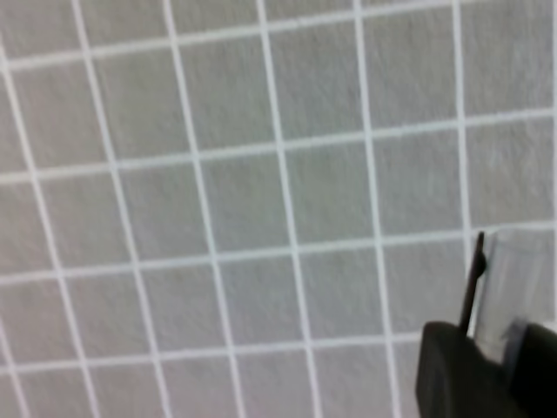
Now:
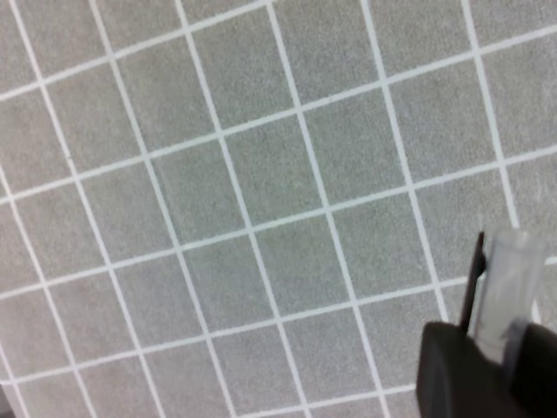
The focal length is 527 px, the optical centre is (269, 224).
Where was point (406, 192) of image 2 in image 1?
[363, 140]
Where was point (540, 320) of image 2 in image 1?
hidden
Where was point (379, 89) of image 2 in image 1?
[353, 24]
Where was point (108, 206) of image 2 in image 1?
[38, 108]
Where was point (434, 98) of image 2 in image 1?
[407, 44]
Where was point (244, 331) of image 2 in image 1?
[174, 265]
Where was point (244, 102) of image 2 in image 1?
[207, 14]
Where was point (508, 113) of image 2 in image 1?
[477, 72]
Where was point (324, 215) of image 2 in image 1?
[275, 152]
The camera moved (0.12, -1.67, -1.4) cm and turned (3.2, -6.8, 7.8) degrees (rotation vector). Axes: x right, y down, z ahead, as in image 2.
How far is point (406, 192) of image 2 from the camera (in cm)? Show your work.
Same point in image 1: (363, 140)
Lens distortion: small
Without the rotation = (363, 140) rotated by (-3.2, 6.8, -7.8) degrees = (417, 152)
Disparity in y = 152 - 192 = -40 px
Pixels from centre = 152 - 224 = -72 px
Depth = (focal length * move down - pixels from centre * move ahead) / disparity = (527 * (-1.67) - (-72) * (-1.4)) / (-40) = (-880.09 - 100.8) / (-40) = -980.89 / (-40) = 24.5 cm
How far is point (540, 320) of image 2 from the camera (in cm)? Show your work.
Same point in image 1: hidden, so can't triangulate
Estimated depth ≈ 24.7 cm
